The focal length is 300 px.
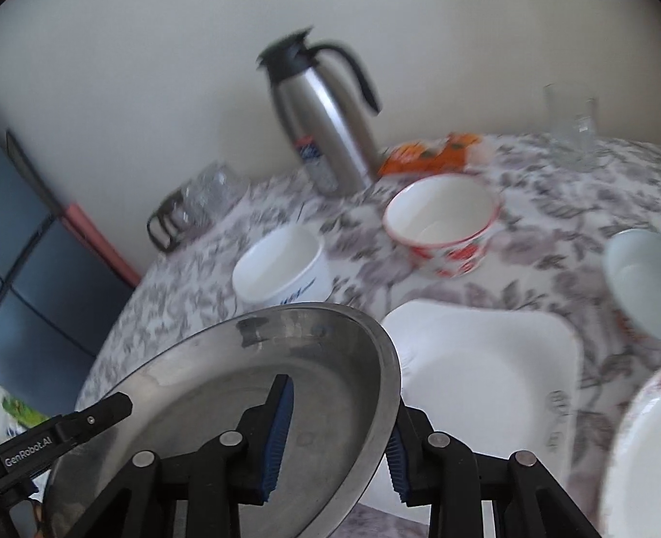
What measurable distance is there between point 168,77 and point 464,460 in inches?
33.17

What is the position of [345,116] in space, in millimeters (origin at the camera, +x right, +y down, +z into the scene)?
(22, -226, 398)

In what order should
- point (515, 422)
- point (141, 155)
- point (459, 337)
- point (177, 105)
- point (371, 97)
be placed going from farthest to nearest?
point (141, 155) → point (177, 105) → point (371, 97) → point (459, 337) → point (515, 422)

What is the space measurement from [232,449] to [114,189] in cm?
126.2

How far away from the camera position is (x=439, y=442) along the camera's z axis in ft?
0.226

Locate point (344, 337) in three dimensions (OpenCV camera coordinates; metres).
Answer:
(0.007, 0.037, 0.156)

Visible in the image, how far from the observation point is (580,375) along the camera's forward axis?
16.1 cm

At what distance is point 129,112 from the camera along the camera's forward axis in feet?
2.116

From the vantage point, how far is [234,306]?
39.8 centimetres

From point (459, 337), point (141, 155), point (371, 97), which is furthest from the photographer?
point (141, 155)

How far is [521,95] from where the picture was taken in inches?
15.11

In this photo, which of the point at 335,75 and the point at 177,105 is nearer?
the point at 335,75

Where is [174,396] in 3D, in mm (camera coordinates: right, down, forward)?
(-117, 91, 184)

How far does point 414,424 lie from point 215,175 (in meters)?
0.662

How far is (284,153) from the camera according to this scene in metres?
0.657

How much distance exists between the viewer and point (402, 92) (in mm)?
473

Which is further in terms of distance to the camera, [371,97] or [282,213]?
[282,213]

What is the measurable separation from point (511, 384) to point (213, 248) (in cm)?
54.9

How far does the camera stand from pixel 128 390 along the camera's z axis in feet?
0.597

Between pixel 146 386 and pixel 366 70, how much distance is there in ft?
1.875

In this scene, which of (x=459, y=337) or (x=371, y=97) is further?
(x=371, y=97)

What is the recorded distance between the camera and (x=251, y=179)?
736mm

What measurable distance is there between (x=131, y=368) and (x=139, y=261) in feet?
3.687
